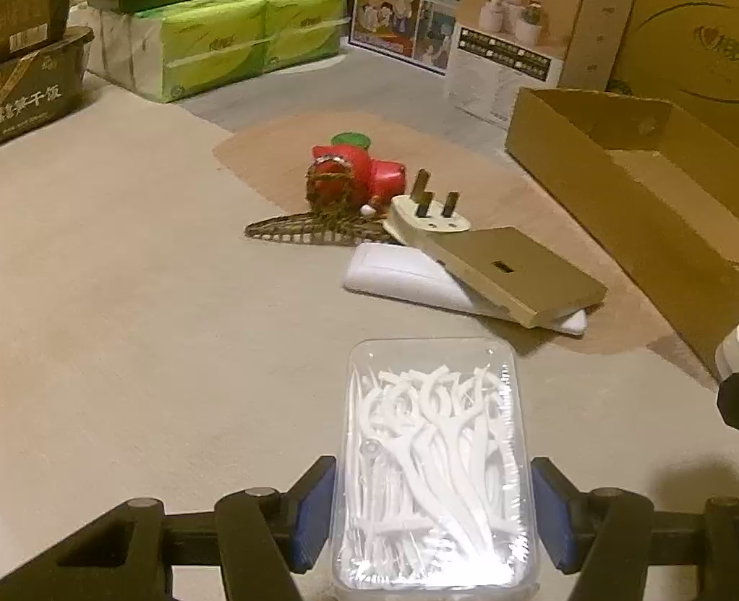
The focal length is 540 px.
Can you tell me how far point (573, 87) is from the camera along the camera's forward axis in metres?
0.48

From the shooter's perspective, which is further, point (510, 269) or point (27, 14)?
point (27, 14)

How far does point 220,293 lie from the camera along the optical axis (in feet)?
1.01

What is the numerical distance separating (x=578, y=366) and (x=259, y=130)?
34.8cm

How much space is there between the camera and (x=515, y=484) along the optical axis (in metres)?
0.13

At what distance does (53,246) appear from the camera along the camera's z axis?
1.092 ft

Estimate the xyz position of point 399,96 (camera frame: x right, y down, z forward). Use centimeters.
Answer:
(2.9, -22.5, 56.4)

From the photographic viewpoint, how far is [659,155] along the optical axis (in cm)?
53.1

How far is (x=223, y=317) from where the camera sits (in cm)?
29.5

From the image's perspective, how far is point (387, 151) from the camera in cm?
45.8

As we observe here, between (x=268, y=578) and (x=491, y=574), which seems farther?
(x=491, y=574)

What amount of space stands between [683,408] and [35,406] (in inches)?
14.09

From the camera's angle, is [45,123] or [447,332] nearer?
[447,332]

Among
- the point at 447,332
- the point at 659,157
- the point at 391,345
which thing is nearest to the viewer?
the point at 391,345

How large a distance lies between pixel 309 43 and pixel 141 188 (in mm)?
334

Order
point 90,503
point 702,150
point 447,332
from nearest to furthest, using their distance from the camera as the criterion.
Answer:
point 90,503
point 447,332
point 702,150

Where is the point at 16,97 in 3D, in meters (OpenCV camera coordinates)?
(-0.367, -0.210, 0.438)

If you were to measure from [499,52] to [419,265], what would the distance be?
30.4 centimetres

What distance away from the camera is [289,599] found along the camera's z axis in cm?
6.5

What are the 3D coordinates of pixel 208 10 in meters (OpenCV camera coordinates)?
(-0.175, -0.302, 0.487)

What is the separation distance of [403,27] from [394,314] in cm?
49.6

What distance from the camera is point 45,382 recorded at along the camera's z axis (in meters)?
0.25

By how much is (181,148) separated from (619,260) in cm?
37.1
